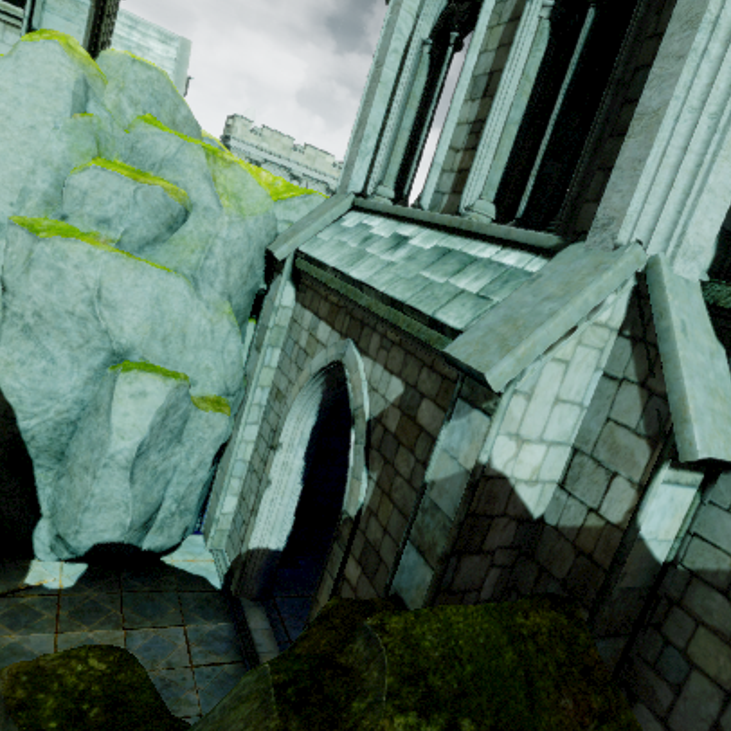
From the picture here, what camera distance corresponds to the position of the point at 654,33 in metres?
5.45

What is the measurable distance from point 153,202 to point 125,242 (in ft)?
2.53

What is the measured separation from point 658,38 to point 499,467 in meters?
4.40

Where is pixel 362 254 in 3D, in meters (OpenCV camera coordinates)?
(0.00, -1.65, 8.77)

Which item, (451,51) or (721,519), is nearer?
(721,519)

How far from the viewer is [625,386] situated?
490 cm

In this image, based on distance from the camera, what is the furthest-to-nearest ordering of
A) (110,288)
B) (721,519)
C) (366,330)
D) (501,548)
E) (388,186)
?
(388,186), (110,288), (366,330), (501,548), (721,519)

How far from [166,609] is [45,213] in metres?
6.81

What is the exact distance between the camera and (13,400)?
31.7 ft

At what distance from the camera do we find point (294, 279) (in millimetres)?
10861

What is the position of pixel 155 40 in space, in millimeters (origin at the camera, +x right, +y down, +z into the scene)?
(-14252, -22482, 42674)

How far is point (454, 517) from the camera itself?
5051mm

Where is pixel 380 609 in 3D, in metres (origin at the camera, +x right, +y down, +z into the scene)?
(0.16, 2.26, 5.28)

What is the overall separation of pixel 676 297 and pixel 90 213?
8.70m

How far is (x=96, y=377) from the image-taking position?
9537 millimetres

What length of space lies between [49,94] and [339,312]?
5798 mm

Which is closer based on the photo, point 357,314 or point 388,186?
point 357,314

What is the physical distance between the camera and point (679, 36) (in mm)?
4722

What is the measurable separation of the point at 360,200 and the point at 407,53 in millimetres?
2578

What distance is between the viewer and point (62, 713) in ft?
13.9

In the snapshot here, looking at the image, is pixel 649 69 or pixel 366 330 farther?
pixel 366 330

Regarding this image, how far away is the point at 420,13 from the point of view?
9869mm

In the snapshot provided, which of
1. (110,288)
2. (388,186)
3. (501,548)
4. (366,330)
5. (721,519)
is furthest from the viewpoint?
(388,186)
